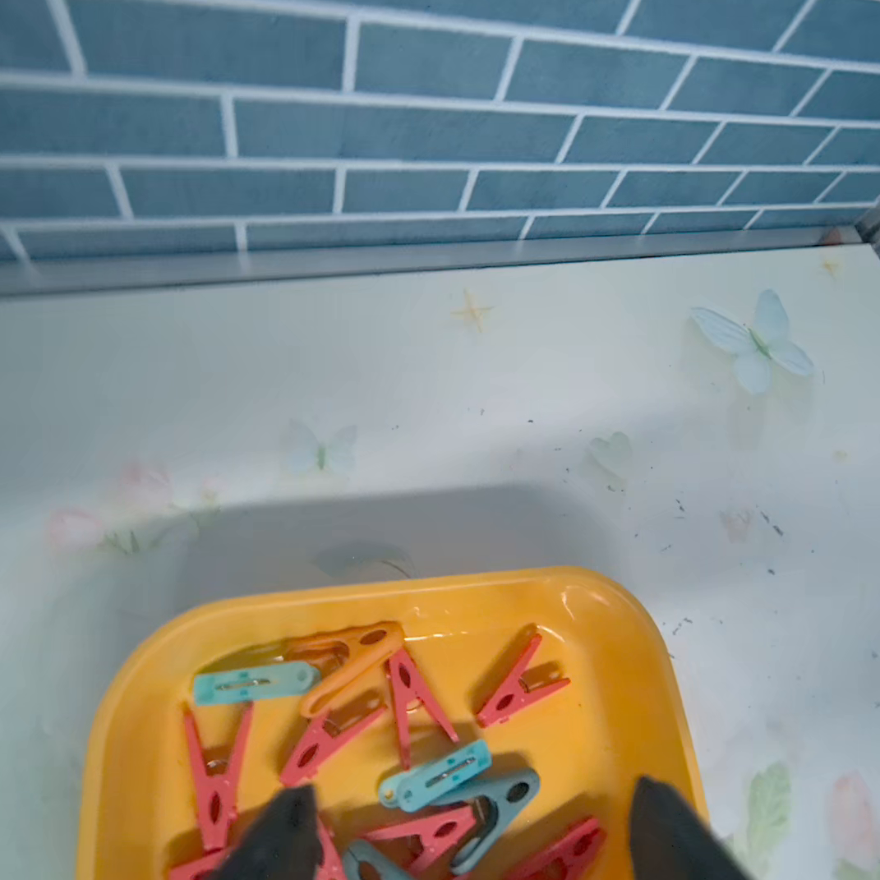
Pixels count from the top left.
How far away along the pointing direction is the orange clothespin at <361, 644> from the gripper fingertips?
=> 14.8 centimetres.
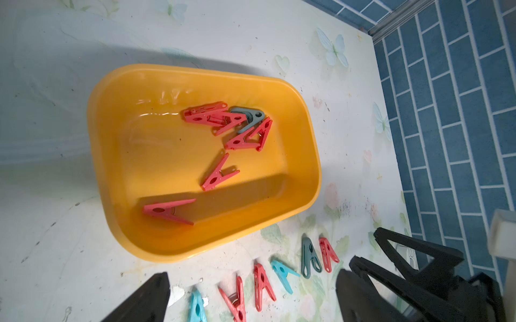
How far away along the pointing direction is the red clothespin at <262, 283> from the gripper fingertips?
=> 9.4 centimetres.
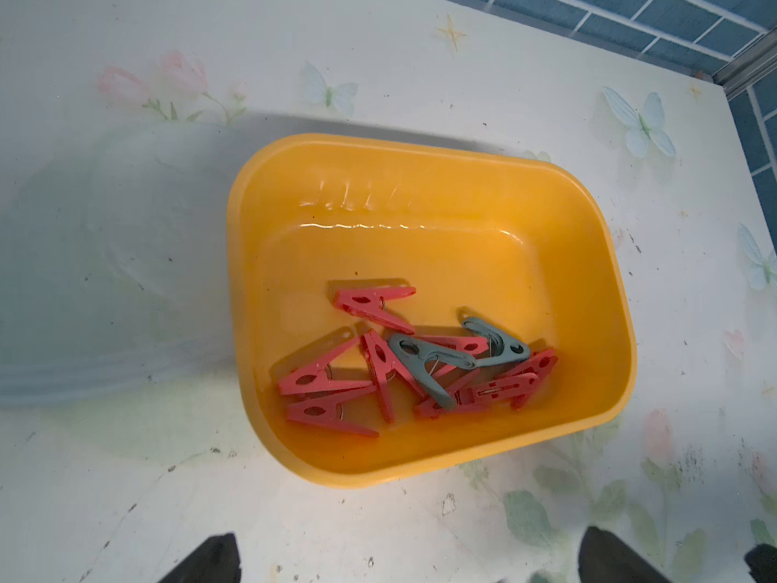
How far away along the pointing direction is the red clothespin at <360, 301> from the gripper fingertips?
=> 15.9 centimetres.
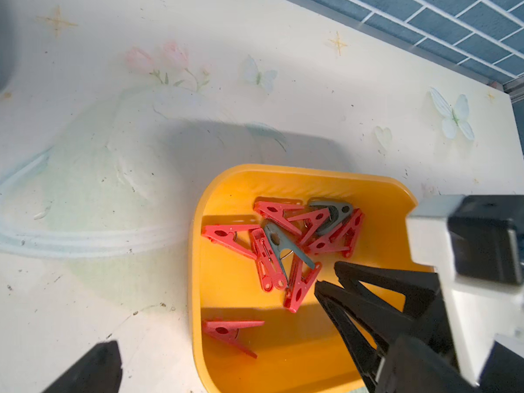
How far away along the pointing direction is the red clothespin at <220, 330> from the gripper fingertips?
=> 10.8 centimetres.
